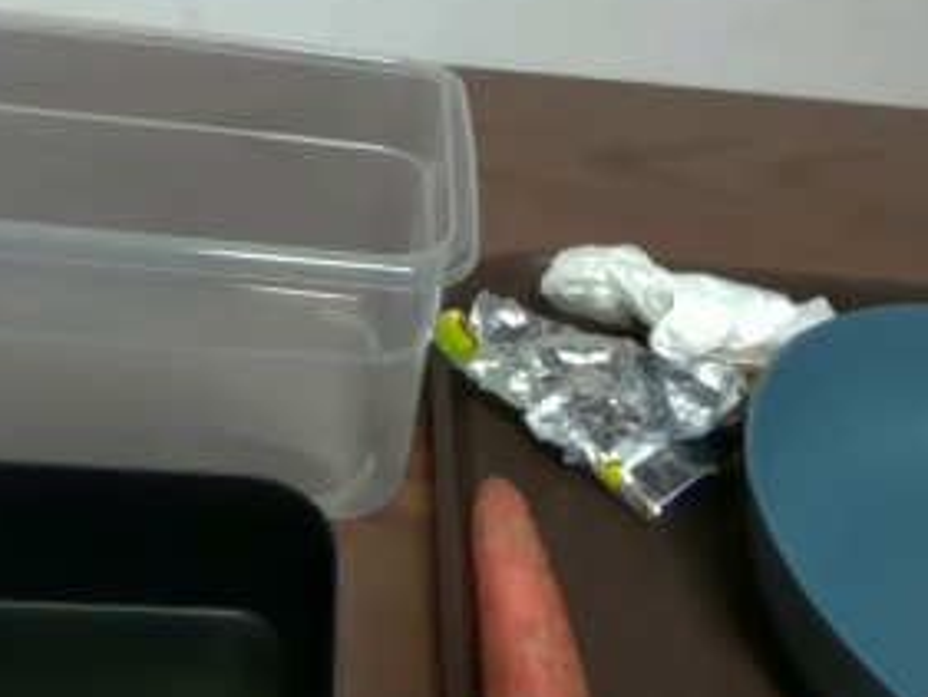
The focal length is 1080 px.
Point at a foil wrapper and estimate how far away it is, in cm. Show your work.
Pixel: (619, 404)
Opposite edges: (492, 294), (708, 456)
Apparent size = sqrt((708 - 492)^2 + (456 - 294)^2) = 270 px
Real size: about 9.2 cm
Distance = focal length * real size / apparent size = 1080 * 9.2 / 270 = 36.8 cm
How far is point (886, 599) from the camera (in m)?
0.312
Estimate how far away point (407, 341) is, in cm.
27.9
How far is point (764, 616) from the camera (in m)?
0.302
